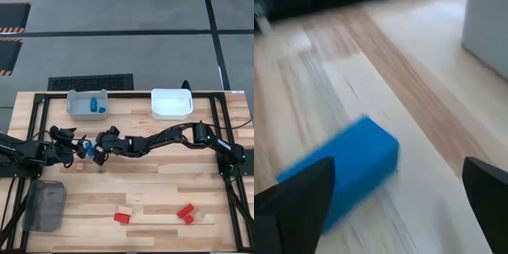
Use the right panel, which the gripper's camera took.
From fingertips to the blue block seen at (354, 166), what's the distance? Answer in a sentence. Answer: The distance separating the blue block seen at (354, 166) from the fingertips is 0.9 in.
